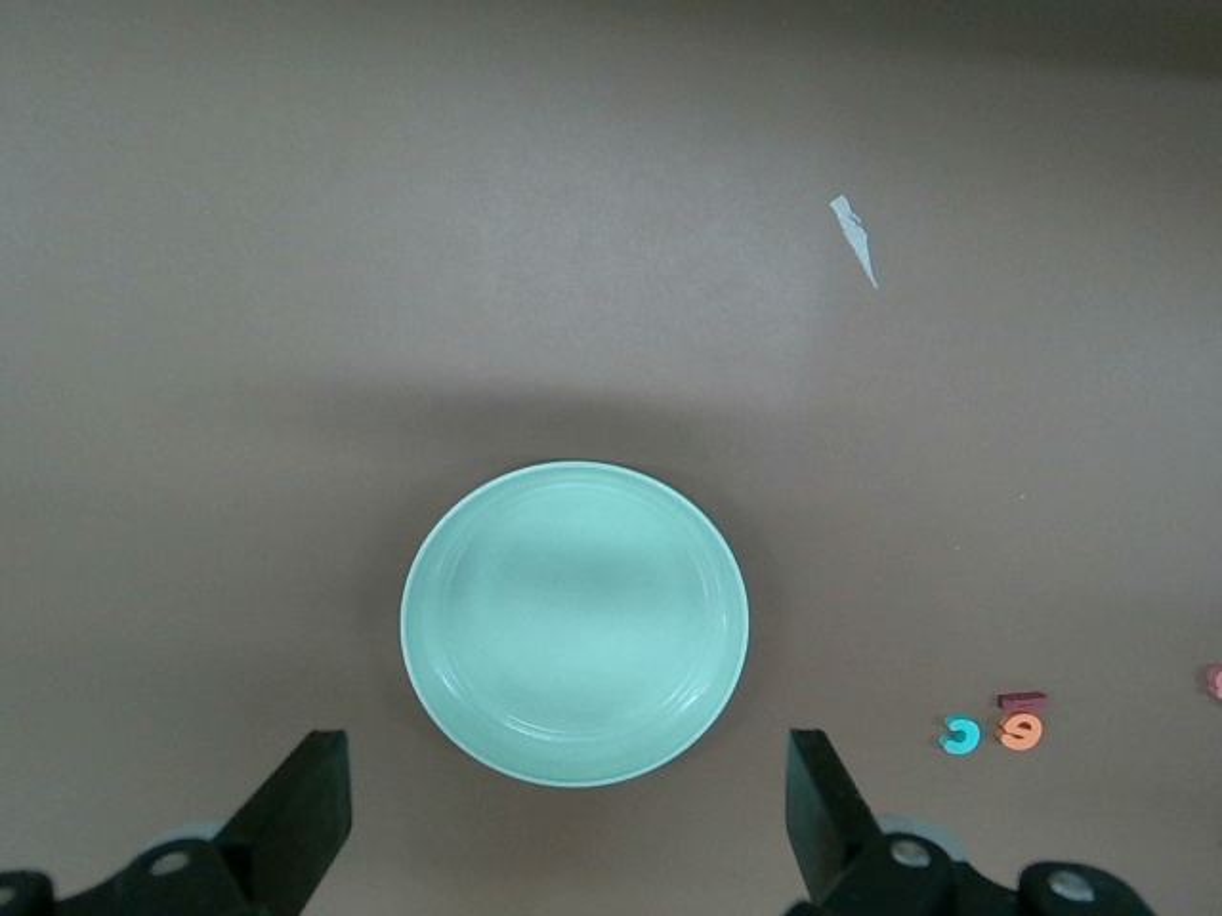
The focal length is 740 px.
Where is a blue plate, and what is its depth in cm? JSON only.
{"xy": [575, 596], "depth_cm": 44.1}
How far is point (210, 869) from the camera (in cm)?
10.2
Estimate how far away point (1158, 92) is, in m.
0.404
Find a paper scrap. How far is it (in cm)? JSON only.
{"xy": [850, 224], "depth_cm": 41.1}
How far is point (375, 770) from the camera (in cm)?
46.1
